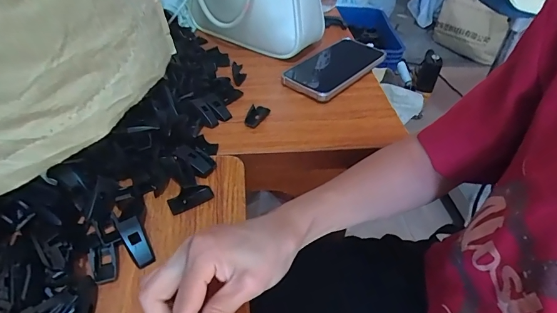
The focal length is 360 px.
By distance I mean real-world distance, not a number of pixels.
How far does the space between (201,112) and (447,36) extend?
5.748 feet

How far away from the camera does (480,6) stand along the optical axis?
1.654 m

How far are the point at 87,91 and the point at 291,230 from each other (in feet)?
0.693

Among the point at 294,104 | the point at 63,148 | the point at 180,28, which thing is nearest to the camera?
the point at 63,148

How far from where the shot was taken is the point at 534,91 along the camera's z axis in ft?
0.768

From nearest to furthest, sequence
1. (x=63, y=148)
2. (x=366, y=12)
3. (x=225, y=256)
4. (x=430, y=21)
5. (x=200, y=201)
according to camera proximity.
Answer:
(x=225, y=256)
(x=63, y=148)
(x=200, y=201)
(x=366, y=12)
(x=430, y=21)

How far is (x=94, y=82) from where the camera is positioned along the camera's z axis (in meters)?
0.314

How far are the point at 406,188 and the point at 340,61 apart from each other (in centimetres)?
54.1

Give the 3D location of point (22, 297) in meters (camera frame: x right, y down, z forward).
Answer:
(-0.177, 0.097, 0.247)

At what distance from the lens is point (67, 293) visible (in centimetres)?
24.9

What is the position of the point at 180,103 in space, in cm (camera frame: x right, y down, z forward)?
(-11.8, -6.3, 43.0)

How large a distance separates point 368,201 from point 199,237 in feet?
0.515

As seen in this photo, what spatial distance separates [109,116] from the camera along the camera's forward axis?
1.069 feet

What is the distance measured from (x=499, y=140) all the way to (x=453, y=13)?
1.738 m

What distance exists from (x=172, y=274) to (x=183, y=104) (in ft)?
0.786

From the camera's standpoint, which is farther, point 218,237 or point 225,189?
point 225,189

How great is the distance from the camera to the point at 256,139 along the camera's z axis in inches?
16.60

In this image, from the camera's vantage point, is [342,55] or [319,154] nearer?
[319,154]

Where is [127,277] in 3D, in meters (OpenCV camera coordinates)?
(-0.123, 0.098, 0.291)

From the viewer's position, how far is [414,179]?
1.124 feet

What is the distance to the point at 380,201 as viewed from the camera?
12.97 inches

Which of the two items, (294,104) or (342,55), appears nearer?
(294,104)

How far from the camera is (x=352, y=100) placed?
0.487 metres
